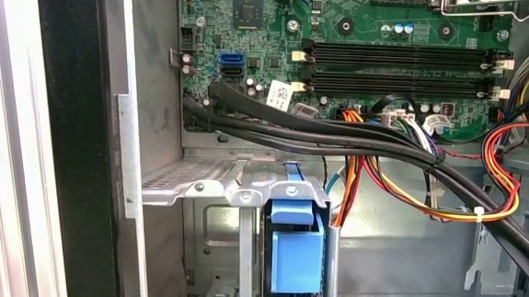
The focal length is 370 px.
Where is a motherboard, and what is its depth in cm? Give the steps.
Location: (321, 39)
Endpoints: (180, 51), (508, 51)
Size in the image = 508 − 180 = 328 px
Actual size ≈ 23.9 cm
Depth = focal length × actual size / size in the image = 370 × 23.9 / 328 = 27.0 cm
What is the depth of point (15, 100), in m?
0.117
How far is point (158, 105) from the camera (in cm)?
22.7
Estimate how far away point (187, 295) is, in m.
0.300
